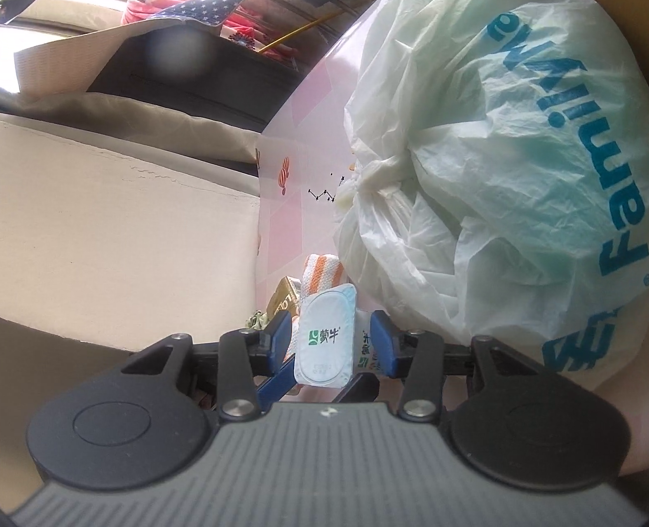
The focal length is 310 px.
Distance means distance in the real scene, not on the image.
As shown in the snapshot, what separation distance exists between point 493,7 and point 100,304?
465 millimetres

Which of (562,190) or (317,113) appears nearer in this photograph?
(562,190)

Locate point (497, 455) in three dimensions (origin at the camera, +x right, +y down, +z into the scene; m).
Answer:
(0.031, 0.035, 0.041)

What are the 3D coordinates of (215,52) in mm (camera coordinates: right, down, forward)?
(-282, -533, 614)

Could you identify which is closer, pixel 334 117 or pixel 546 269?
pixel 546 269

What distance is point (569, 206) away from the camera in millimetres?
70

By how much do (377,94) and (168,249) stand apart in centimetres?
37.7

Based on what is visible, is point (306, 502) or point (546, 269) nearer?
point (306, 502)

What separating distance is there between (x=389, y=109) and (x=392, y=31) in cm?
4.2

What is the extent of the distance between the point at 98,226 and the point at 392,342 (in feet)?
1.384

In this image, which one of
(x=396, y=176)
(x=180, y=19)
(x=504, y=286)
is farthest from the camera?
(x=180, y=19)

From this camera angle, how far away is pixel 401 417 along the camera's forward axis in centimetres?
5.8

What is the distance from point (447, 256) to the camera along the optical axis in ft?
0.390

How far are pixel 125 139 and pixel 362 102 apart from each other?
46.4 centimetres

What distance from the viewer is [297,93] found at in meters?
0.463

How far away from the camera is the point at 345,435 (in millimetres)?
52

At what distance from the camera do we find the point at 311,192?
1.233ft

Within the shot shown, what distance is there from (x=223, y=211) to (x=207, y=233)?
0.049 metres

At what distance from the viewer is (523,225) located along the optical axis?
0.273ft

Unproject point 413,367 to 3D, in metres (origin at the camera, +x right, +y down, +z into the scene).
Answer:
(0.023, 0.028, 0.075)

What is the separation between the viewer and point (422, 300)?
0.120m

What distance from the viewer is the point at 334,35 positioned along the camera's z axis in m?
1.166

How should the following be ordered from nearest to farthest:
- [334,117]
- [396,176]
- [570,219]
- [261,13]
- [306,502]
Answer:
[306,502] < [570,219] < [396,176] < [334,117] < [261,13]
